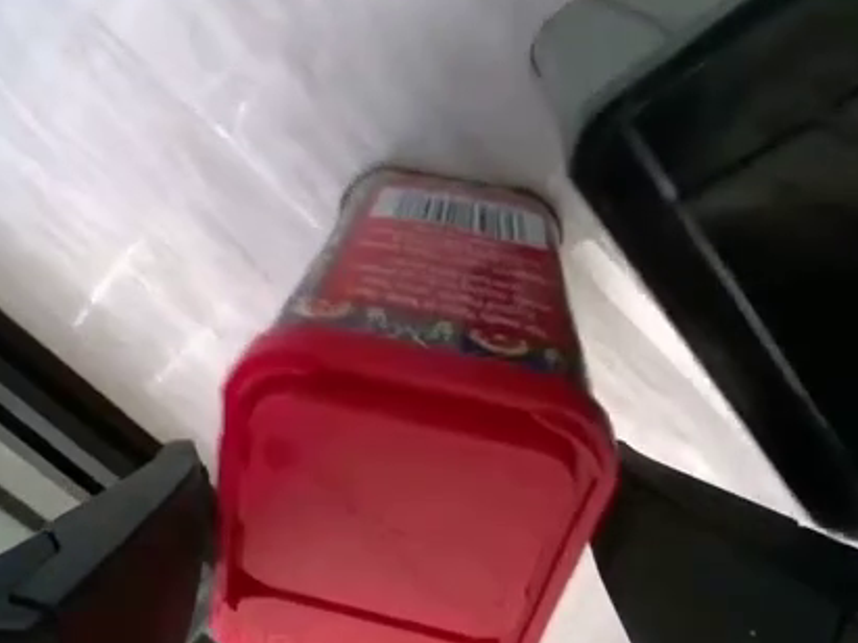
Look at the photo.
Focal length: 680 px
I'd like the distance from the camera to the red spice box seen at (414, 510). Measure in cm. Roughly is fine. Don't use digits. Nine centimetres.
